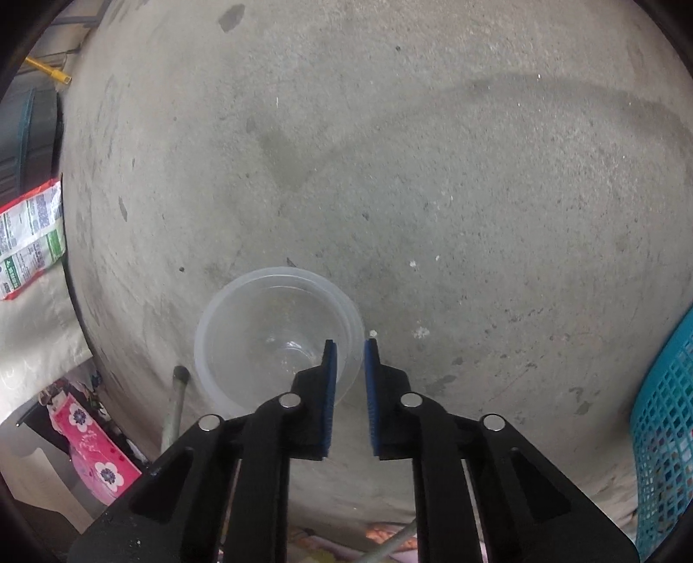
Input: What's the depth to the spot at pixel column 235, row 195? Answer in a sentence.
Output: The estimated depth of the spot at pixel column 235, row 195 from the camera is 15.7 centimetres.
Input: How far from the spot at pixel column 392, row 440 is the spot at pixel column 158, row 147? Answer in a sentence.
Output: As the crow flies, the spot at pixel column 158, row 147 to the spot at pixel column 392, row 440 is 26.3 centimetres.
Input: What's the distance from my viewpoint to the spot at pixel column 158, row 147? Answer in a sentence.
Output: The spot at pixel column 158, row 147 sits 16.4 centimetres from the camera.
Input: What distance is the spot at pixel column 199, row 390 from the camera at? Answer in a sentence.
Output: Relative to the camera, the spot at pixel column 199, row 390 sits at a depth of 27.1 centimetres.
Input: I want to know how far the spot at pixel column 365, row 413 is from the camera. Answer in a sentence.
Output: The spot at pixel column 365, row 413 has a depth from the camera of 19.3 centimetres.
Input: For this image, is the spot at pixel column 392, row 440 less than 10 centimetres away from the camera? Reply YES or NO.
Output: YES
